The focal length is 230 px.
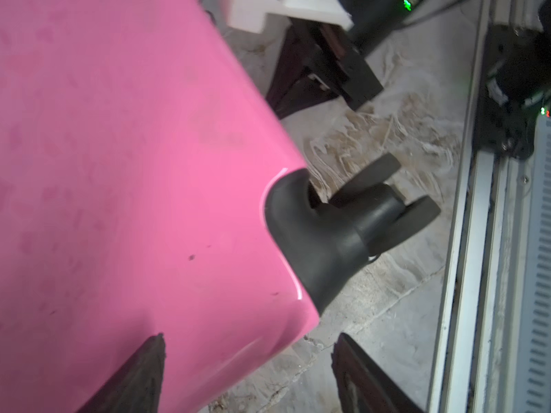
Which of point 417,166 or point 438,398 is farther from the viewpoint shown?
point 417,166

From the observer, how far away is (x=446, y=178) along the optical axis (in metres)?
0.366

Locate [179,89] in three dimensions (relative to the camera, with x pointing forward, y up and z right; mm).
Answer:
(128, 62, -55)

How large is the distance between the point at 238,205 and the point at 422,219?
0.391 ft

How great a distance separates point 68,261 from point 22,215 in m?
0.033

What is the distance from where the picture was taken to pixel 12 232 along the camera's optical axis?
105mm

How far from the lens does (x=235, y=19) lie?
14.5cm

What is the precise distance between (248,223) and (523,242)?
412mm

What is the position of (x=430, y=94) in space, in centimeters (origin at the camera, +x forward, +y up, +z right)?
(39.5, 16.2, 23.7)

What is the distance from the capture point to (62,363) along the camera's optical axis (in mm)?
100

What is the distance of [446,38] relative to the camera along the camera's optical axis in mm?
419

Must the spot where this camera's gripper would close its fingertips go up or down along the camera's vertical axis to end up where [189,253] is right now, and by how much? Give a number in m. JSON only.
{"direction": "up", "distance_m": 0.030}

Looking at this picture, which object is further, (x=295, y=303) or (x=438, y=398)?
(x=438, y=398)

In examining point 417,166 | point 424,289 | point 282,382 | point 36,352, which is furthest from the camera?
point 417,166

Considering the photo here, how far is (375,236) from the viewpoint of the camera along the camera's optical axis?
0.492 feet

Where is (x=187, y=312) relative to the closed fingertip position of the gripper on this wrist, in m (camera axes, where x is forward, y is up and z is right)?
(0.021, 0.002, -0.035)

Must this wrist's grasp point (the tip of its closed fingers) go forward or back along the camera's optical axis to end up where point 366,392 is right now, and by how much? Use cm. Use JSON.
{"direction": "back", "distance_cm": 2.1}

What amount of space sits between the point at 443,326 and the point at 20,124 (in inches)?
17.73

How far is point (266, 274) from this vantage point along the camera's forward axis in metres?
0.122

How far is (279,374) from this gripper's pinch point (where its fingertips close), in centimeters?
25.2

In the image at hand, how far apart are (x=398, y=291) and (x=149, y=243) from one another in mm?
323

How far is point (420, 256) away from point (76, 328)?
0.377 meters

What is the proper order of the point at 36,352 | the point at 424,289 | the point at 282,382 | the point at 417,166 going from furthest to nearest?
the point at 417,166, the point at 424,289, the point at 282,382, the point at 36,352

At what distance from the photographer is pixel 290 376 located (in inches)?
11.65

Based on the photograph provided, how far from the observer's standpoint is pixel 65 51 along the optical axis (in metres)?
0.123

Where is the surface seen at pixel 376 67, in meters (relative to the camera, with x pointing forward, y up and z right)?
(0.403, 0.210, 0.160)

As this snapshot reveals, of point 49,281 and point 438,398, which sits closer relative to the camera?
point 49,281
